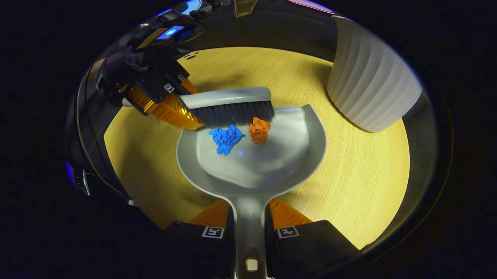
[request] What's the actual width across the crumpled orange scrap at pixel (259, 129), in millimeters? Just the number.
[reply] 28
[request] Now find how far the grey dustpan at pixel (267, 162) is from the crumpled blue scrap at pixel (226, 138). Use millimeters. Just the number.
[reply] 68
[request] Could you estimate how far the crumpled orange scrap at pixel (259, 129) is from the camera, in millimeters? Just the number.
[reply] 167
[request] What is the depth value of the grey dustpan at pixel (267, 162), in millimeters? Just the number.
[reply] 159
